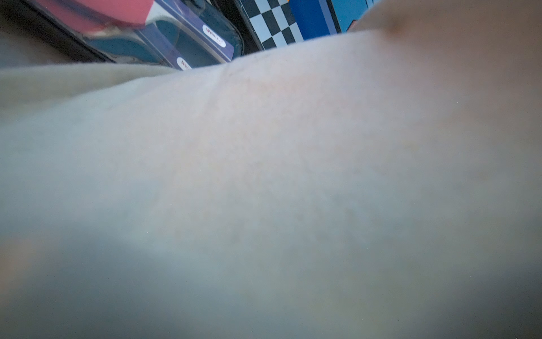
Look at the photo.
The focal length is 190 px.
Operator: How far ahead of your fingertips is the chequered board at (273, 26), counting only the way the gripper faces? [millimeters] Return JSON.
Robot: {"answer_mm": 348}
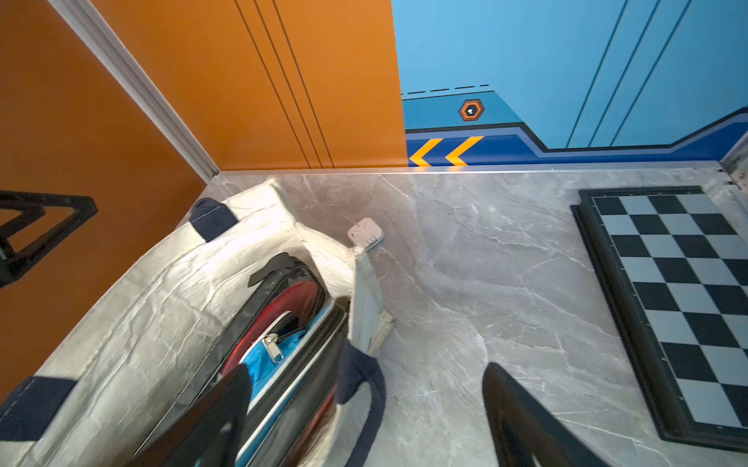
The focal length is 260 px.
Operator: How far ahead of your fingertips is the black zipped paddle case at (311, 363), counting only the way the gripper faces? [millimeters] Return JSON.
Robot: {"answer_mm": 105}
